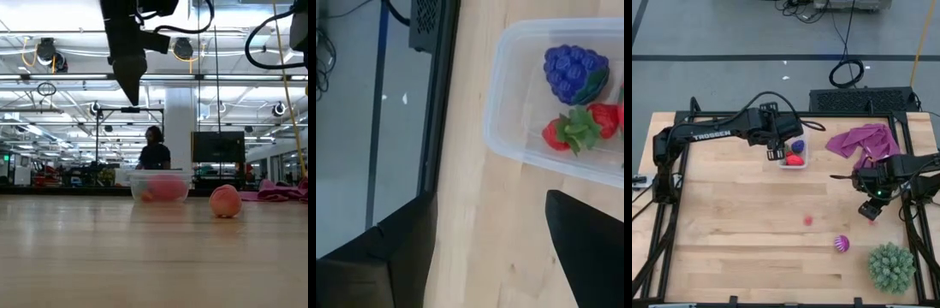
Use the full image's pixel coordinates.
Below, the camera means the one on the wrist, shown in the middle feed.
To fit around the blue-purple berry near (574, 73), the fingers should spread 49 millimeters.
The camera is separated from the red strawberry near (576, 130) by 239 millimeters.
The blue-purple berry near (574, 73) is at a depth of 223 millimeters.
